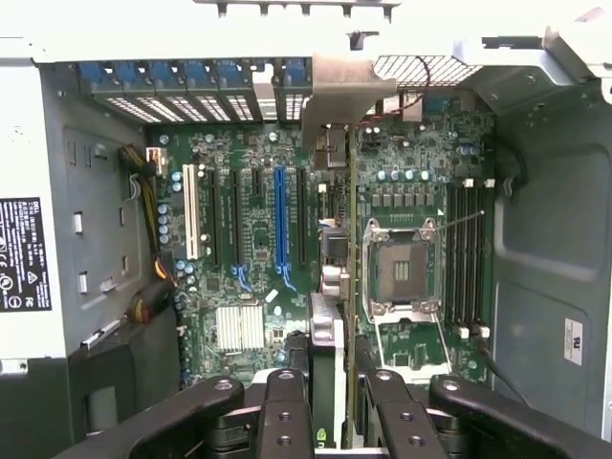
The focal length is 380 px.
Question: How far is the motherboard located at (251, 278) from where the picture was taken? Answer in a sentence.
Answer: Looking through the camera, the motherboard located at (251, 278) is about 36.2 cm away.

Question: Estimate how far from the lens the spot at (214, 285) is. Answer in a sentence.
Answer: Along the camera's viewing axis, the spot at (214, 285) is 36.1 cm out.

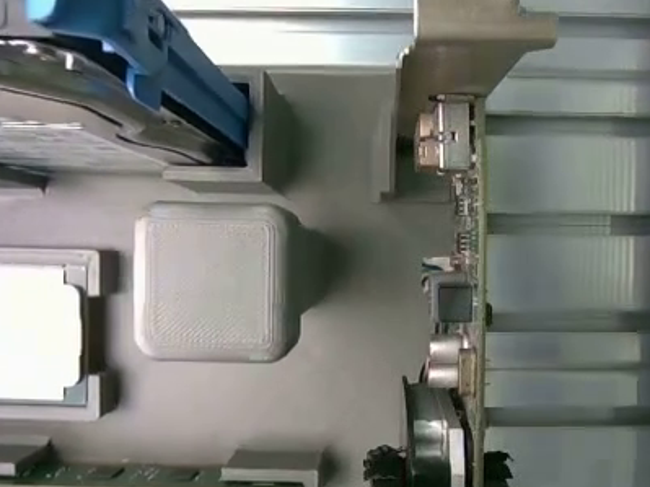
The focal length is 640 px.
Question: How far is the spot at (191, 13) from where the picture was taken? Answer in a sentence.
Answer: Looking through the camera, the spot at (191, 13) is about 26.8 cm away.

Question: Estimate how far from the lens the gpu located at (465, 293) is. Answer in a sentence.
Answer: Along the camera's viewing axis, the gpu located at (465, 293) is 13.9 cm out.

